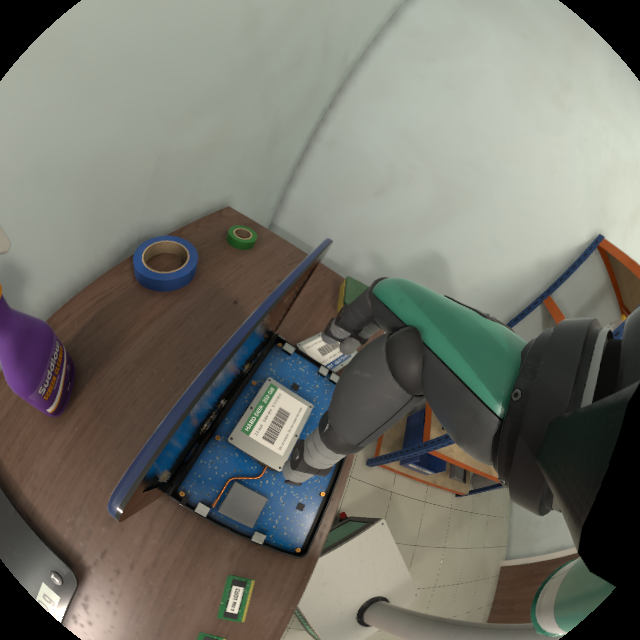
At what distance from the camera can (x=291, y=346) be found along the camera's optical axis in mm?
347

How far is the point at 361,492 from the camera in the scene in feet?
3.333

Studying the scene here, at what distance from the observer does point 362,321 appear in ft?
0.602

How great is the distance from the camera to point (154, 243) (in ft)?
1.063

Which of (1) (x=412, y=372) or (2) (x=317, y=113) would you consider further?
(2) (x=317, y=113)

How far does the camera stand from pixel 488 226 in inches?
24.89

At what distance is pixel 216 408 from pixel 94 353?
0.194 meters

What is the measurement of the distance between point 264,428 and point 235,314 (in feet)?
0.594

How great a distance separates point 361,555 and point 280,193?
1372 millimetres

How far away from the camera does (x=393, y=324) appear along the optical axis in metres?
0.113

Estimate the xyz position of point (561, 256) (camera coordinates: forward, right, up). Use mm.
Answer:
(550, 901, 237)

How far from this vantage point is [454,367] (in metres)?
0.069

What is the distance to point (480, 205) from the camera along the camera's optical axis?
0.604 metres

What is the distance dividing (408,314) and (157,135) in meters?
0.383

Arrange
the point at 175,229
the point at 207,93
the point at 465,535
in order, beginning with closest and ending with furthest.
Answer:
the point at 207,93
the point at 175,229
the point at 465,535

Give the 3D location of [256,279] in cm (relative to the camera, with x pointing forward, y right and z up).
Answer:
(42.2, -11.5, 7.3)

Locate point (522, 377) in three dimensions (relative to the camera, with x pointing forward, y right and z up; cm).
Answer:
(4.9, 5.6, -1.6)

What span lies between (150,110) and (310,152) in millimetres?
633

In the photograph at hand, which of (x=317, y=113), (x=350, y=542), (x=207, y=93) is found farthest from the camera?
(x=350, y=542)

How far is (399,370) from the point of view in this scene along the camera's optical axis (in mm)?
90

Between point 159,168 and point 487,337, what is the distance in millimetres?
431

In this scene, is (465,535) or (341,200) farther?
(465,535)
